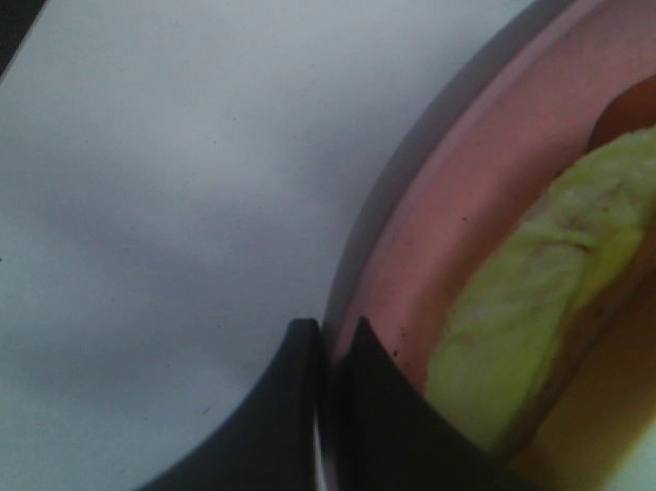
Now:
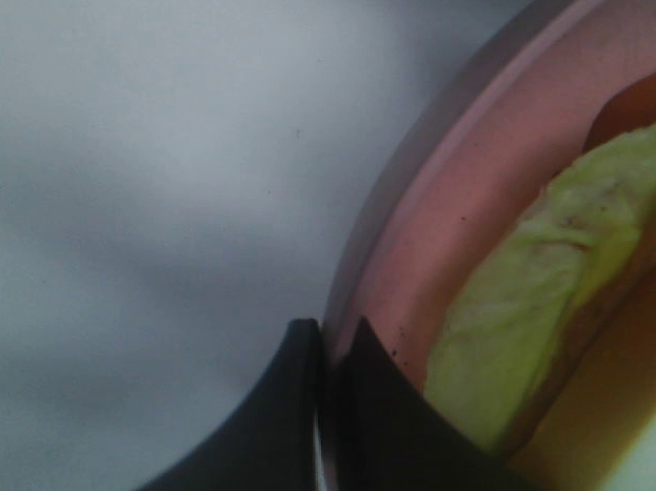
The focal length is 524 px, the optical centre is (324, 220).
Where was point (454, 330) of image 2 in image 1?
moved
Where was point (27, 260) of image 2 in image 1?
[255, 183]
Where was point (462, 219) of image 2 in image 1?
moved
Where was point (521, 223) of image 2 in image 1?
moved
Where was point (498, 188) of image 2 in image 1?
moved
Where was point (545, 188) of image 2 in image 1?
moved
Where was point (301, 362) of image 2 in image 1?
on the gripper
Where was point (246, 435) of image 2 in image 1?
on the gripper
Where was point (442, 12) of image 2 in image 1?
out of view
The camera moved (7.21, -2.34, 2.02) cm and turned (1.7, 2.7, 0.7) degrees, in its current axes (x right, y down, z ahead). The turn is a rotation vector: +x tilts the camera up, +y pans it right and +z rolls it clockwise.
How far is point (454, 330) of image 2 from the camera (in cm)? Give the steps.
In image 1: it moved, so can't triangulate
Estimated depth ≈ 12.3 cm
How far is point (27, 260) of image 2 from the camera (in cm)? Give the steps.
In image 1: (255, 183)
Lens distortion: small
Corrected for the turn = (255, 183) rotated by (-1.7, -2.7, -0.7) degrees = (229, 199)
Shift in x = 229 - 27 = 202 px
Pixels from centre = 229 - 324 = -95 px
Depth = (focal length * move right - pixels from centre * move ahead) / shift = (524 * 7.21 - (-95) * 2.02) / 202 = (3778.04 - (-191.9)) / 202 = 3969.94 / 202 = 19.7 cm
